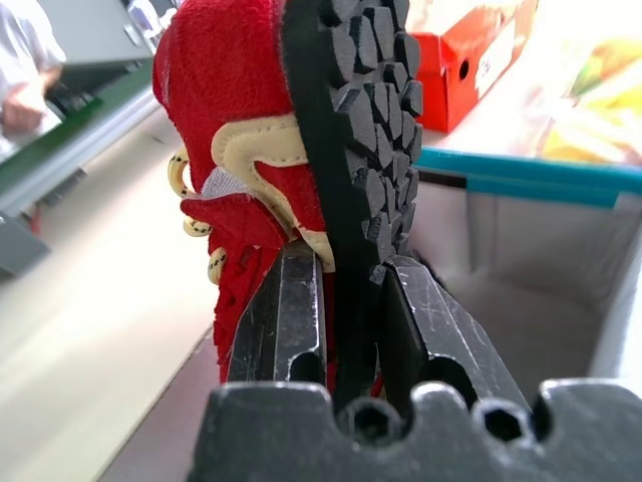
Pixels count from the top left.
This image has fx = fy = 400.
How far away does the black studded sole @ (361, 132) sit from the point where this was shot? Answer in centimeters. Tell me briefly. The black studded sole @ (361, 132) appears at a camera distance of 6.9 cm.
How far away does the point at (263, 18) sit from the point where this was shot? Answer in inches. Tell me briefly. In camera coordinates, the point at (263, 18) has a depth of 2.7 in.
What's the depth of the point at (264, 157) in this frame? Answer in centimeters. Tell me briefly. The point at (264, 157) has a depth from the camera of 7.6 cm.
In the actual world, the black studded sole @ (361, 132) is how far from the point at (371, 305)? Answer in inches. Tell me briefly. Straight-line distance, the black studded sole @ (361, 132) to the point at (371, 305): 1.4 in.
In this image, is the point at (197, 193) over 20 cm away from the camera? no
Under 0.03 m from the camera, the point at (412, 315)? no
